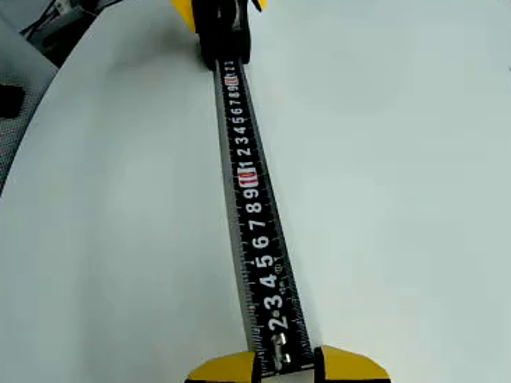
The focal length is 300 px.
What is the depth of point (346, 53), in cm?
25.3
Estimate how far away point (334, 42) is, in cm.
26.4
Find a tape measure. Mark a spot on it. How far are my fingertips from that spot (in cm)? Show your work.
Where the fingertips would meet: pixel (297, 339), depth ≈ 12.5 cm
Tape measure: pixel (271, 302), depth ≈ 12.4 cm
Ahead = object depth - fingertip depth = 12.4 - 12.5 = -0.1 cm
Right of the fingertips ≈ -1.2 cm
Down from the fingertips ≈ -1.9 cm
Distance = sqrt(ahead^2 + right^2 + down^2) = sqrt((-0.1)^2 + (-1.2)^2 + (-1.9)^2) = 2.2 cm
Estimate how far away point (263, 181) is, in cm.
16.8
